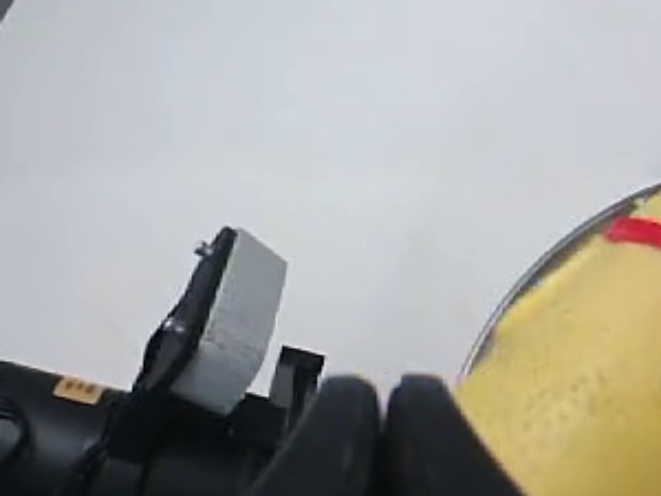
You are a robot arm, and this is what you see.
depth reading for the surface at (155, 426):
392 millimetres
the surface at (360, 58) distance to camera:
741 millimetres
distance between the surface at (582, 98) and the surface at (223, 155):
284 millimetres
more distant: the surface at (296, 186) or the surface at (139, 184):
The surface at (139, 184)
